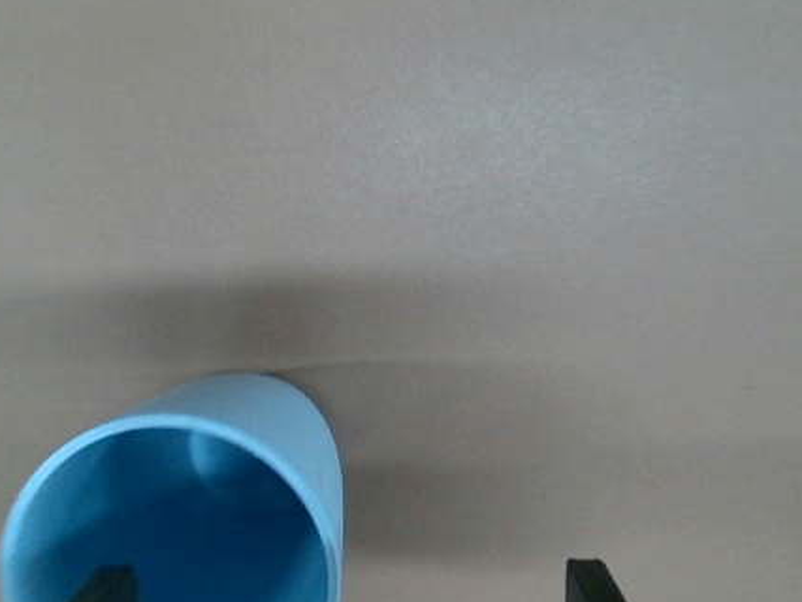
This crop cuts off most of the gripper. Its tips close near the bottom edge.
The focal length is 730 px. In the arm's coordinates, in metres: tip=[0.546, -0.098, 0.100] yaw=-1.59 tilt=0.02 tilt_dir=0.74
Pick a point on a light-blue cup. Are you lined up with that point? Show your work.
Light-blue cup: at (209, 488)
Where the gripper would land: (371, 447)
Error right in the picture ≈ -0.060 m
Error up in the picture ≈ -0.014 m
Picture right, in the arm's axes = (cos(yaw), sin(yaw)) = (cos(-1.59), sin(-1.59)) = (-0.019, -1.000)
Picture up, in the arm's axes = (-sin(yaw), cos(yaw)) = (1.000, -0.019)
Move = error right × picture right + error up × picture up = -0.060 × (-0.019, -1.000) + (-0.014) × (1.000, -0.019) = (-0.013, 0.060) m
Goal = tip + move = (0.546, -0.098) + (-0.013, 0.060) = (0.533, -0.038) m
Distance to move = √((-0.013)² + 0.060²) = 0.061 m
Lined up (within 0.02 m)? 0.061 ≥ 0.02, so no
